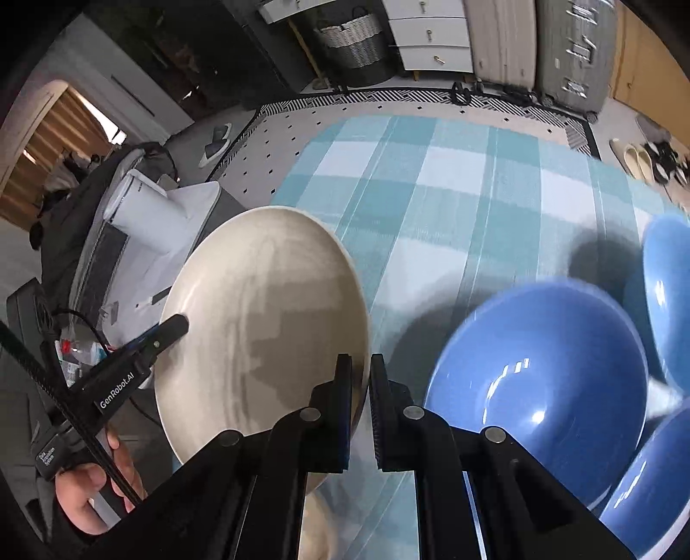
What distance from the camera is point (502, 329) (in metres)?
0.157

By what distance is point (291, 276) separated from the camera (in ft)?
0.620

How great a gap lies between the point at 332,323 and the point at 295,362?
0.149 ft

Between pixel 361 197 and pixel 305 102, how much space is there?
1440 mm

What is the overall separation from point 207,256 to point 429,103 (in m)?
1.216

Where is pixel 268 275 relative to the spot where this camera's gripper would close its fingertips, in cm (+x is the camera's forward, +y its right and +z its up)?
(6.7, -7.0, 5.4)

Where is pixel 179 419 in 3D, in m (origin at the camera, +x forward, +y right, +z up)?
(0.161, -0.144, -0.098)

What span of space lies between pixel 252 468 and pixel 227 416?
139mm

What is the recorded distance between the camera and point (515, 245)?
0.757 ft

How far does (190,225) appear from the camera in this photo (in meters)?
0.575

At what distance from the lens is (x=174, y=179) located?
149.1 cm

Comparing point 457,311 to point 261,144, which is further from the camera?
point 261,144

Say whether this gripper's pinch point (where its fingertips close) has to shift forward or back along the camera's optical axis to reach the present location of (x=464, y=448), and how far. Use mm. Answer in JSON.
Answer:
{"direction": "back", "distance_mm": 62}

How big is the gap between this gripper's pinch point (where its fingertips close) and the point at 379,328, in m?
0.125

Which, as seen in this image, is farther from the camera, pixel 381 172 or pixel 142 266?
pixel 142 266

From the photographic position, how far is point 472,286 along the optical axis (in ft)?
0.770

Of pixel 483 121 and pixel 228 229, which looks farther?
pixel 483 121

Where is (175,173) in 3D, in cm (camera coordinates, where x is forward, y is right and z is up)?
(150.2, -138.5, 95.3)

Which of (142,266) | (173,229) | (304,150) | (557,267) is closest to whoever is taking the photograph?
(557,267)

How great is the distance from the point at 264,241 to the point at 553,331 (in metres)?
0.229

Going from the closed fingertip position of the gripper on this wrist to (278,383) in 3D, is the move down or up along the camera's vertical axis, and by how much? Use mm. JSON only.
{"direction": "down", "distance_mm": 27}

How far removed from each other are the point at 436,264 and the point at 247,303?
0.584 ft

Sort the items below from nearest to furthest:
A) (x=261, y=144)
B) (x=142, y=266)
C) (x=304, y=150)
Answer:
(x=304, y=150), (x=142, y=266), (x=261, y=144)

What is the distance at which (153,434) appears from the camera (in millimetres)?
1129

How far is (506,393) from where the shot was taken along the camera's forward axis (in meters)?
0.187

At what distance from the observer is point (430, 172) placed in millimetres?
288

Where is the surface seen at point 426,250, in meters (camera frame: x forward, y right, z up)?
(0.260, 0.070, 0.048)
